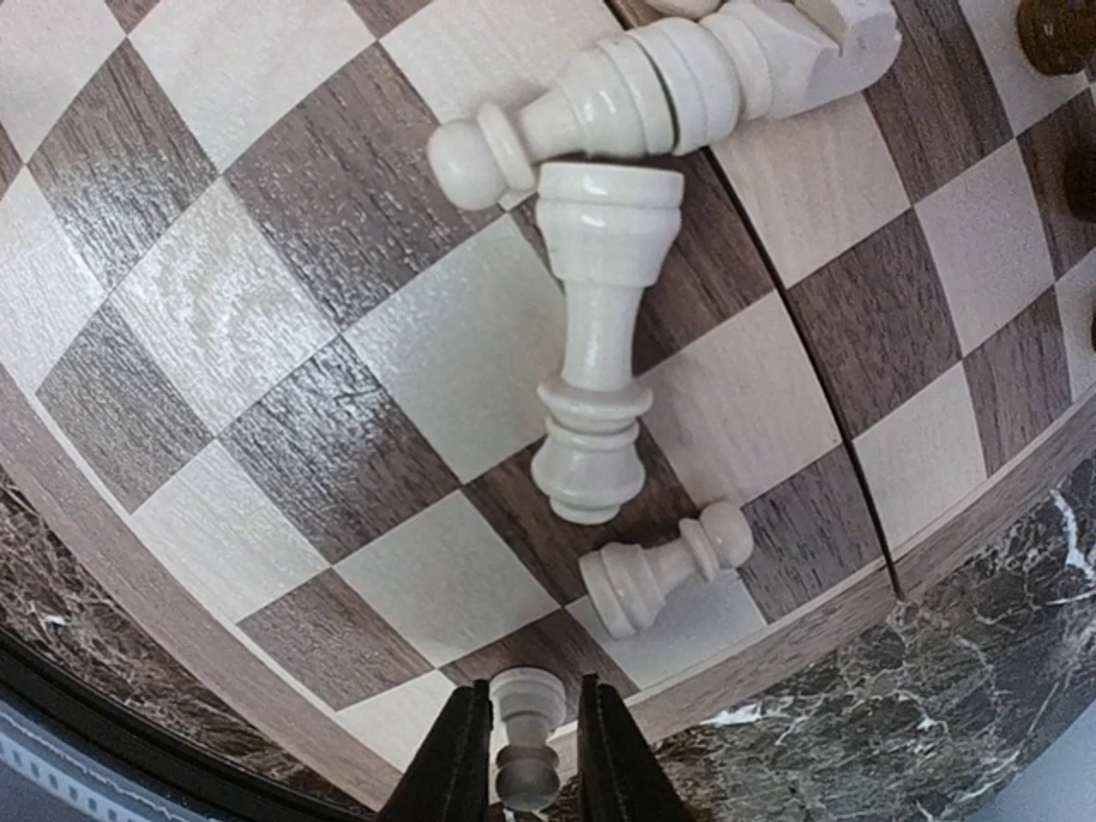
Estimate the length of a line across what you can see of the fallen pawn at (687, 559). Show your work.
Real size: about 2.8 cm
Endpoints: (593, 602), (751, 531)
Size in the image = sqrt((751 - 593)^2 + (602 - 531)^2) = 173 px
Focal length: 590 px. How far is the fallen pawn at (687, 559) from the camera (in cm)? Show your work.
Distance = focal length * real size / size in the image = 590 * 2.8 / 173 = 9.5 cm
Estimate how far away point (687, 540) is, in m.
0.092
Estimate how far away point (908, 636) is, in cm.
14.8
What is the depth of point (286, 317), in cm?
8.2
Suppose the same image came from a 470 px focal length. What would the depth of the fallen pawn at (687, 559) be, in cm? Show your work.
Distance = focal length * real size / size in the image = 470 * 2.8 / 173 = 7.6 cm
